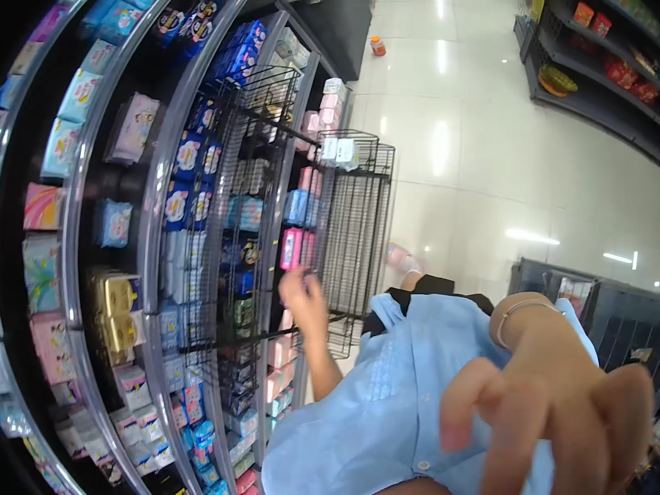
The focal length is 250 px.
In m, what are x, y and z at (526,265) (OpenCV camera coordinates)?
(0.948, 0.078, 0.957)

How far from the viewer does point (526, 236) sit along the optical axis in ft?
3.541

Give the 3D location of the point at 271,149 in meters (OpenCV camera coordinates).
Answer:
(-0.242, -0.400, 0.960)

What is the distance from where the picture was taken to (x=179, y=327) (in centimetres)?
66.1

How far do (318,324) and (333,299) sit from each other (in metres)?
0.822

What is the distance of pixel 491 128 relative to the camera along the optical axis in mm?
1009

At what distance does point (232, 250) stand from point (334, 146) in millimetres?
558

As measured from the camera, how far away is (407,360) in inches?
10.98

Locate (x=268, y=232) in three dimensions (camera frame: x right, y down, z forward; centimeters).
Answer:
(-25.8, -6.3, 103.7)

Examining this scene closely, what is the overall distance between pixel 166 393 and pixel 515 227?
166.9 centimetres

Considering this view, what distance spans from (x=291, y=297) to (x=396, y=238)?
0.993 m

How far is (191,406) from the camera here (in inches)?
27.52

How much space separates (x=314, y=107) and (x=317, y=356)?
124.9 centimetres

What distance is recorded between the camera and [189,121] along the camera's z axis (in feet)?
2.263

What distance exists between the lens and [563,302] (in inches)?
8.29

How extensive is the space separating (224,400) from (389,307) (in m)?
0.985

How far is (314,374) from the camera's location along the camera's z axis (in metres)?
0.412

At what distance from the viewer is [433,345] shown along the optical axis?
27.8cm
